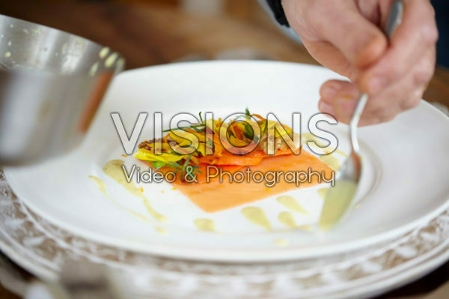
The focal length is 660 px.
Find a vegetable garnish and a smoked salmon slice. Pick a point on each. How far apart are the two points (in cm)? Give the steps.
Vegetable garnish: pixel (215, 147), depth ≈ 43.3 cm
Smoked salmon slice: pixel (249, 188), depth ≈ 39.7 cm
Offset in the image plane ≈ 3.3 cm
Depth offset = 43.3 - 39.7 = 3.6 cm
Total distance = √(offset in the image plane² + depth offset²) = √(3.3² + 3.6²) = 4.9 cm
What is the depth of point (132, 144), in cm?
44.7
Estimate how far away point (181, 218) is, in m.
0.37
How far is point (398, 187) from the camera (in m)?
0.38
